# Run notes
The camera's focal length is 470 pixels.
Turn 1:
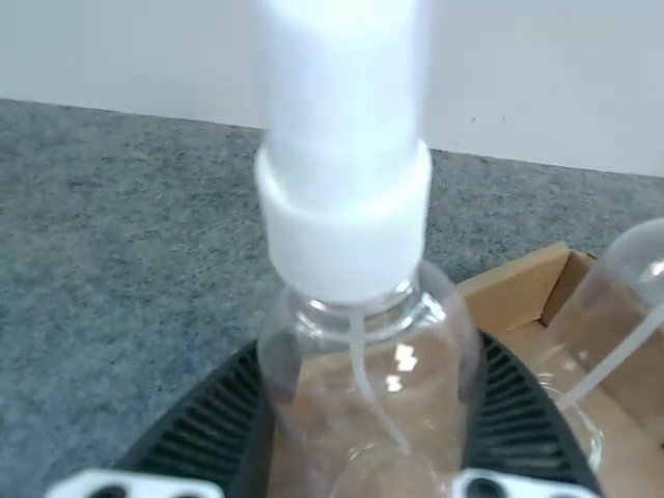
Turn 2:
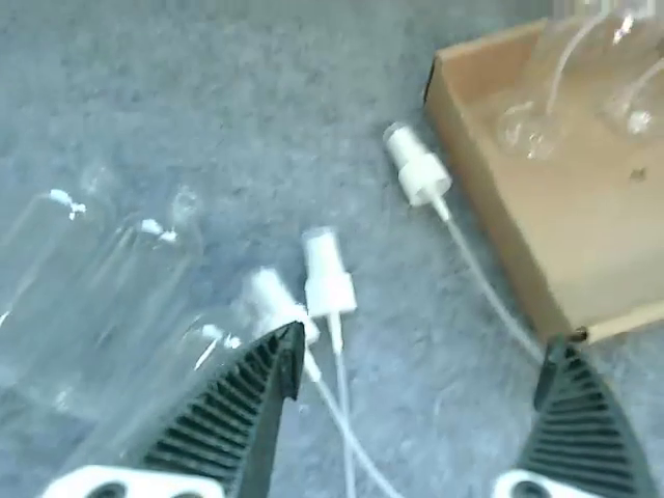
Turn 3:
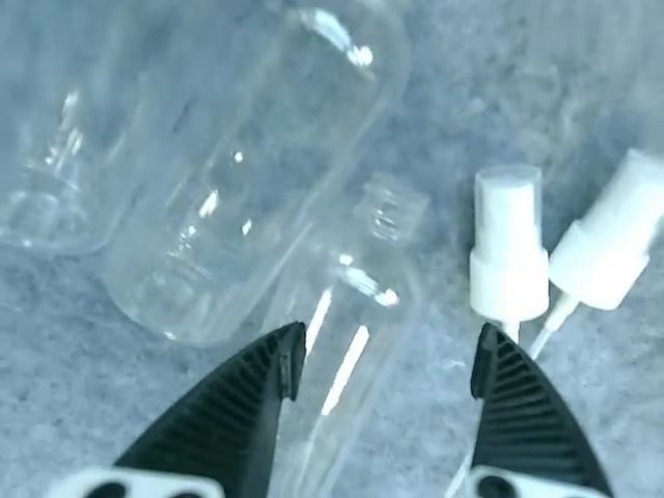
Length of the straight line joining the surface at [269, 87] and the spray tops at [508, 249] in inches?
3.1

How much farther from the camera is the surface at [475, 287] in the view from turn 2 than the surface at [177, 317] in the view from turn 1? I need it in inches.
1.8

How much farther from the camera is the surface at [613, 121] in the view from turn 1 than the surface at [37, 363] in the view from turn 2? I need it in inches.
1.8

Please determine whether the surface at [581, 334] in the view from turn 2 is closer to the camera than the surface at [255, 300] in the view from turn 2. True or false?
true

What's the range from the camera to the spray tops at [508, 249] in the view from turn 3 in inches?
5.0

